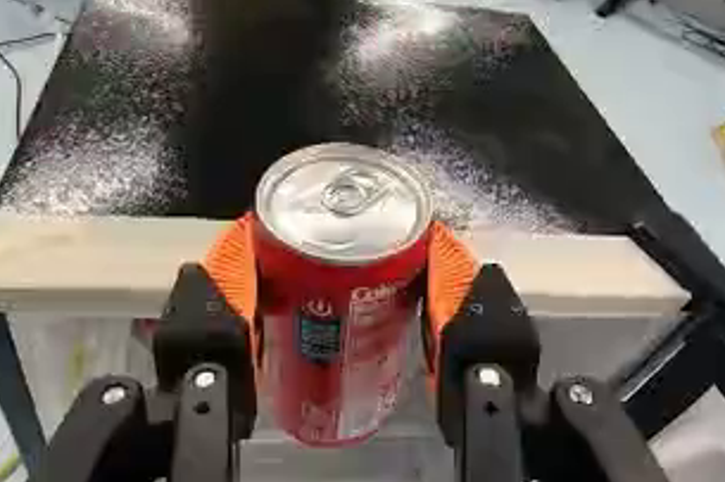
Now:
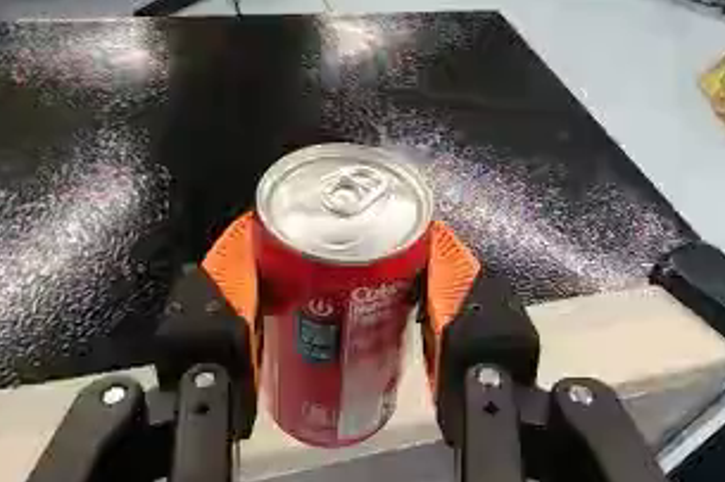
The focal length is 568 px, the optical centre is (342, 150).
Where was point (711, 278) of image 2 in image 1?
[677, 241]
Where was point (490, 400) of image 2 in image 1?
on the gripper
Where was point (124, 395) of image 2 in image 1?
on the gripper
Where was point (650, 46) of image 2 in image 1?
[672, 91]
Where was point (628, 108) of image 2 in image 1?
[642, 146]
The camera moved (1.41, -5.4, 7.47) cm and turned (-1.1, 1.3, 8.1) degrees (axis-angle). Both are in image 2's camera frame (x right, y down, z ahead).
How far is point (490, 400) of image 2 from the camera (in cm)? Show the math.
Same point in image 1: it moves with the camera, so can't triangulate
Depth ~ 12.1 cm
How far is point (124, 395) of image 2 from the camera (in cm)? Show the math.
Same point in image 1: it moves with the camera, so can't triangulate
Depth ~ 12.4 cm
